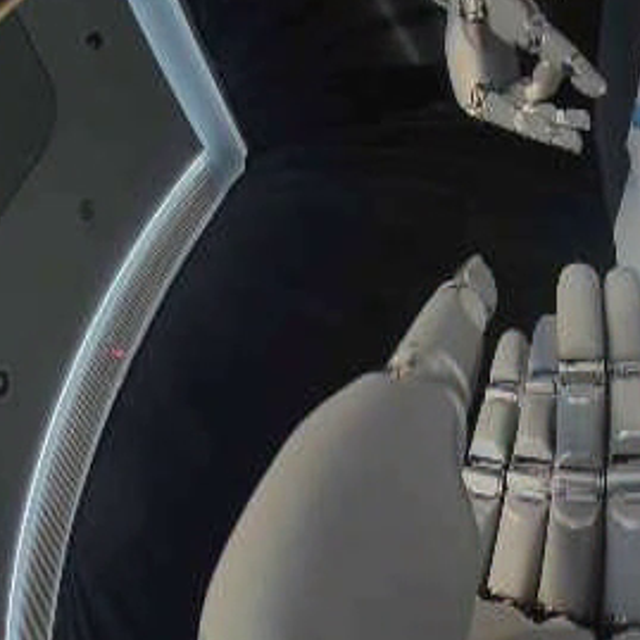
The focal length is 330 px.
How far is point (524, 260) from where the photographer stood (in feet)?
2.167

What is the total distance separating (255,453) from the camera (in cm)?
81.9

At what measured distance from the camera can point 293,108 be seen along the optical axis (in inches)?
56.61

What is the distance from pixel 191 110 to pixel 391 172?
42.06 inches

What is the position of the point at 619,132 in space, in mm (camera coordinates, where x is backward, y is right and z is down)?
(-271, 351, -222)

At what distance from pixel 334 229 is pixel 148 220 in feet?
3.107

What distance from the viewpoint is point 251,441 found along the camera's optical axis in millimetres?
845

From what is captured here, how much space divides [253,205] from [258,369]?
0.702m

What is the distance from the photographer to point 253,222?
1.341 meters

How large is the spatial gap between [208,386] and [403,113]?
42.14 inches

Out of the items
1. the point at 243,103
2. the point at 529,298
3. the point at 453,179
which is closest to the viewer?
the point at 529,298

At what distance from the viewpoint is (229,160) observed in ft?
5.370

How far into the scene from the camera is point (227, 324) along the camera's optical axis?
1.116m

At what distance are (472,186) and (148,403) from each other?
1281mm

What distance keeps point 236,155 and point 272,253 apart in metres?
0.752

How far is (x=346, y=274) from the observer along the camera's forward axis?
92.3 centimetres

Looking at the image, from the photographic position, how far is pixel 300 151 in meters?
1.443

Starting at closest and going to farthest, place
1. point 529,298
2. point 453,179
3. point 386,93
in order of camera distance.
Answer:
point 529,298, point 453,179, point 386,93

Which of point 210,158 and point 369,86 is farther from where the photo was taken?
point 210,158

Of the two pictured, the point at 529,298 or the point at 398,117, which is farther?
the point at 398,117

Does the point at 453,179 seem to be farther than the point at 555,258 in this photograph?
Yes

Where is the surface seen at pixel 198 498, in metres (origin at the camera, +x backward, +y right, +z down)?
(-0.865, -0.374, 0.386)

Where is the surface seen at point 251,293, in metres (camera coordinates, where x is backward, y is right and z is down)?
(-1.120, -0.235, -0.075)
